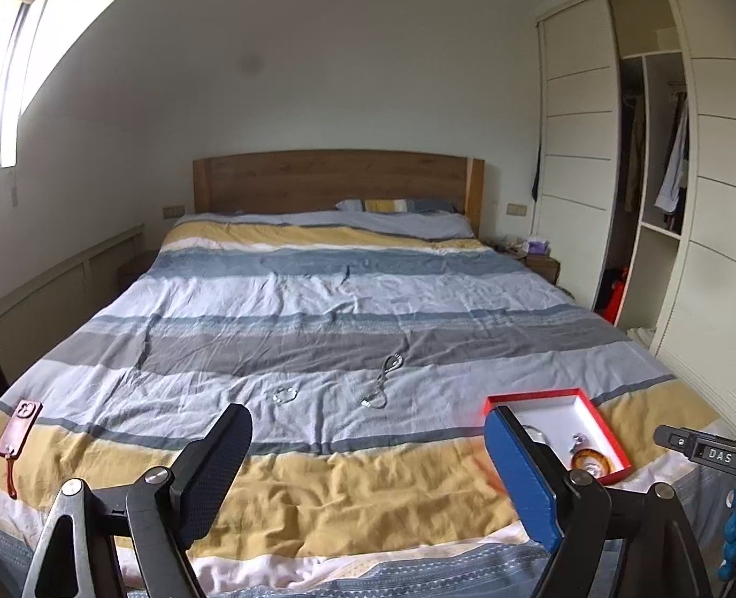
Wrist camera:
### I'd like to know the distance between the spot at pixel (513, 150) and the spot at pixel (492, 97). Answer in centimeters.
Roughly 40.6 cm.

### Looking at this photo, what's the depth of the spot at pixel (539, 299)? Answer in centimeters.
It's 103.0 cm away.

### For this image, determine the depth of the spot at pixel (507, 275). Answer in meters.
I'd say 1.236 m.

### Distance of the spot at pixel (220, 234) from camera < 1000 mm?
no

